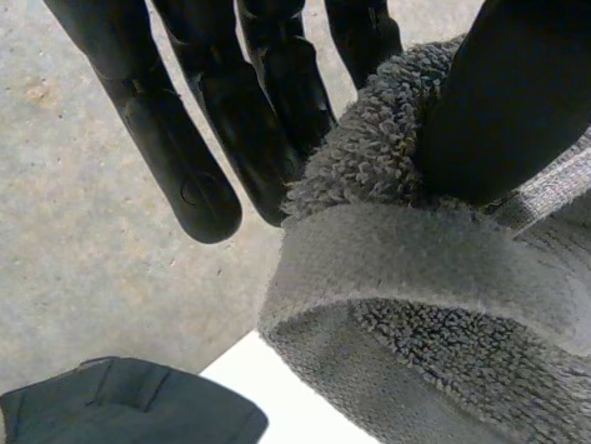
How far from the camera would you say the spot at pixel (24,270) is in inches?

24.5

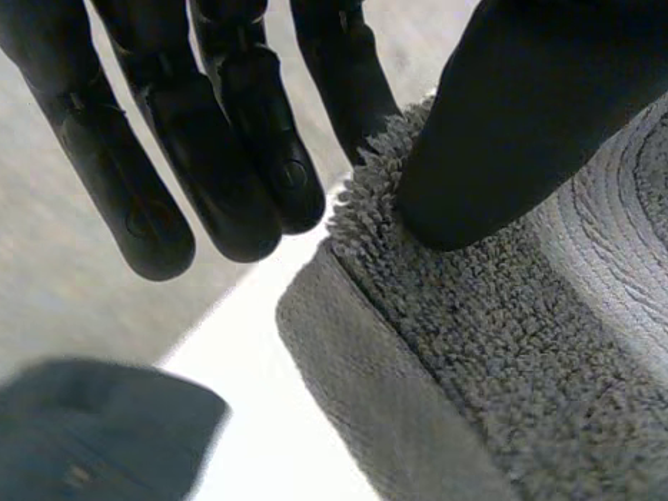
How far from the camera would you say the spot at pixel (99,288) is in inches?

25.8

